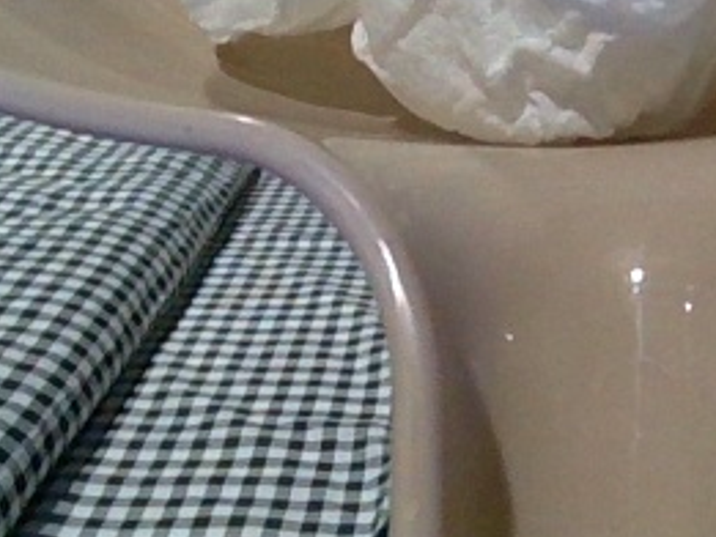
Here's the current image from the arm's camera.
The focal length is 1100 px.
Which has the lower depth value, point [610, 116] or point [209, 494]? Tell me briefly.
point [610, 116]

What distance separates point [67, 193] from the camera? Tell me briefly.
Somewhere near 98.1 centimeters.

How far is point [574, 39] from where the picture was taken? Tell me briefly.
The depth is 9.9 centimeters.

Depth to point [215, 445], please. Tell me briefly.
Depth: 74.5 centimeters.

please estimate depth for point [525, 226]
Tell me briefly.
Approximately 8.7 centimeters.

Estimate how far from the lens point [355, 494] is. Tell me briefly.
Looks like 68.7 centimeters.

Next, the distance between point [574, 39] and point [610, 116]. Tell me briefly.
Just about 0.8 centimeters.

